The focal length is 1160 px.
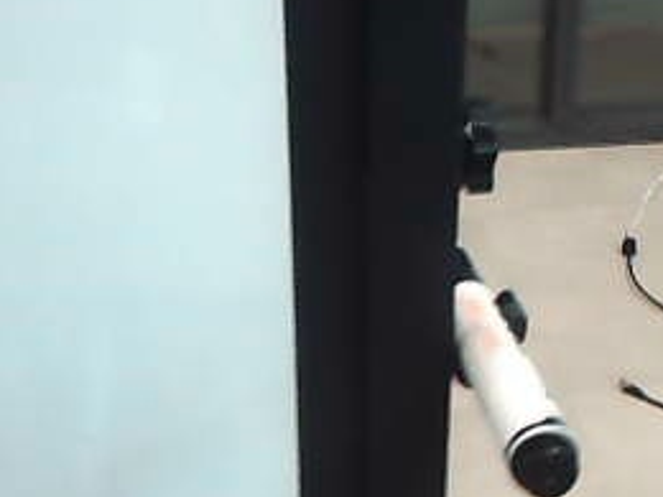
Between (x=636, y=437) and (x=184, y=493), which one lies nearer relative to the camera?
(x=184, y=493)

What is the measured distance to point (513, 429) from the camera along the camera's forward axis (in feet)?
0.789

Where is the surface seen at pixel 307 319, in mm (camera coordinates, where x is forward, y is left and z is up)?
(279, 6, -17)

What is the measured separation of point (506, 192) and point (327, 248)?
6.863ft

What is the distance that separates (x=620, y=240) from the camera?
2128mm

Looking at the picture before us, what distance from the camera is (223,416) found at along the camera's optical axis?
0.292 m

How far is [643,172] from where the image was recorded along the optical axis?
7.875 ft

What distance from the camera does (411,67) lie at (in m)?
0.242

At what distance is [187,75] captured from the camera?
252mm

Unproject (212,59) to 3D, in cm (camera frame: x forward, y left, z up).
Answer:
(25.1, 2.4, 3.9)

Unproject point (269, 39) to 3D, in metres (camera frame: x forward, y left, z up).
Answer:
(0.250, 0.013, 0.044)

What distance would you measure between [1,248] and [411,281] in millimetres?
88

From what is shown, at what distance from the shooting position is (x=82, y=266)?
27.0 centimetres

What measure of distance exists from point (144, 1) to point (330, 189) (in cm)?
5.4

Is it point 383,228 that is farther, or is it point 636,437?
point 636,437

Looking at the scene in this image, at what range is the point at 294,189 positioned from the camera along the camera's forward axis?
263mm

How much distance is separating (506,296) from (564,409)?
4.625 feet

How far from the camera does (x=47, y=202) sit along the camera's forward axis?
26.3cm

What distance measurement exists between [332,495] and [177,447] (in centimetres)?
4.1

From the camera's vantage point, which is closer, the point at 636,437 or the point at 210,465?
the point at 210,465

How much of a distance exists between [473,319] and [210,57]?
8.9 cm
